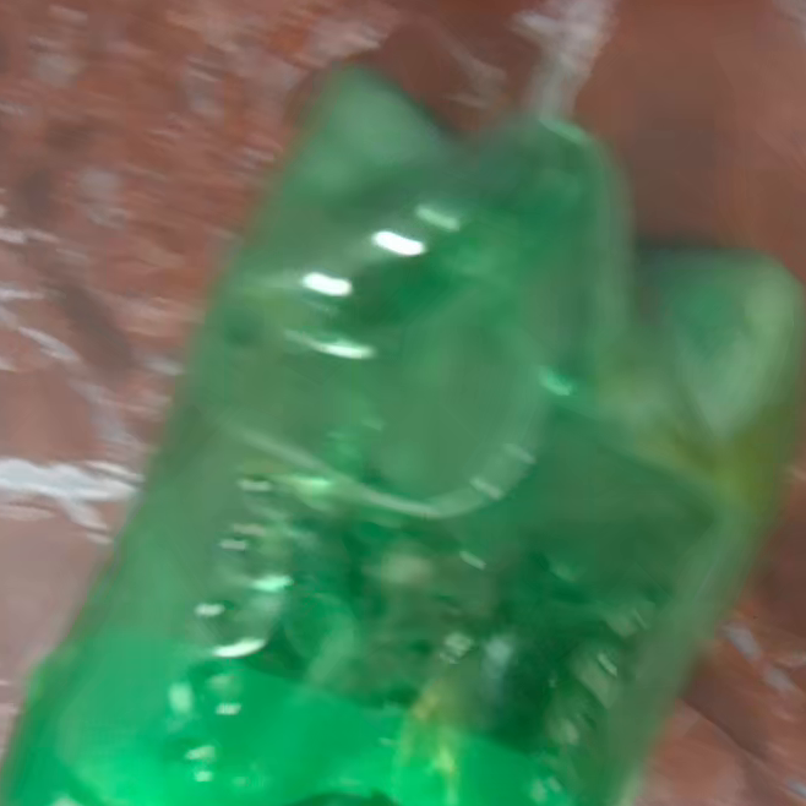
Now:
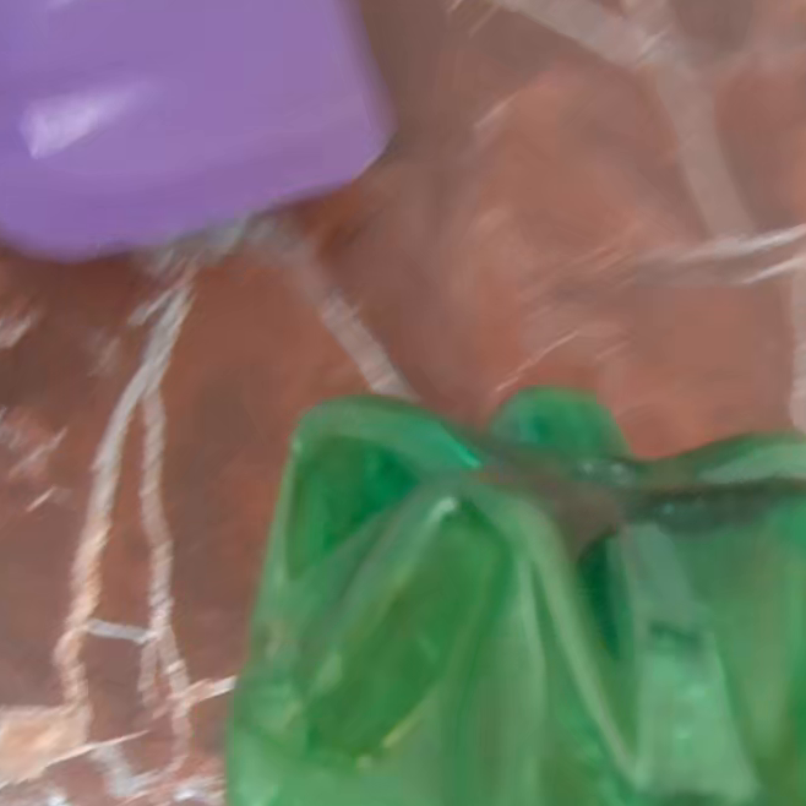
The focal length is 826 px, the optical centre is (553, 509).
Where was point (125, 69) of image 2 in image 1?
out of view
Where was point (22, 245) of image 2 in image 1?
out of view
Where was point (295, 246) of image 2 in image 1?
out of view
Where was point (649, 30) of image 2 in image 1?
out of view
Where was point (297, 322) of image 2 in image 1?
[766, 58]
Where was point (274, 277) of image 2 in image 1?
out of view
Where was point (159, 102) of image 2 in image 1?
out of view
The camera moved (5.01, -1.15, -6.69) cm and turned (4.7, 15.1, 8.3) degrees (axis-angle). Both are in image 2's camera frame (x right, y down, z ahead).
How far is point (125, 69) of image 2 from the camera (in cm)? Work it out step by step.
In image 1: out of view, so can't triangulate
Depth by eye ≈ 16.8 cm
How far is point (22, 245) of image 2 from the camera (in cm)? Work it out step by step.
In image 1: out of view, so can't triangulate
Depth by eye ≈ 17.6 cm
